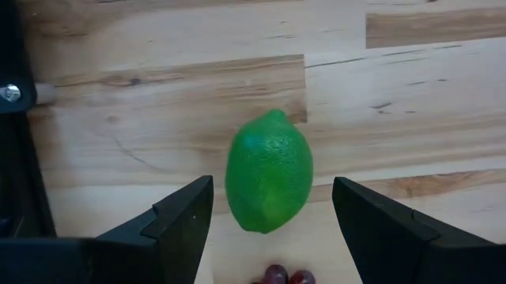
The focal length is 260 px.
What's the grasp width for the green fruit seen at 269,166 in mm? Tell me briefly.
The real-world width of the green fruit seen at 269,166 is close to 50 millimeters.
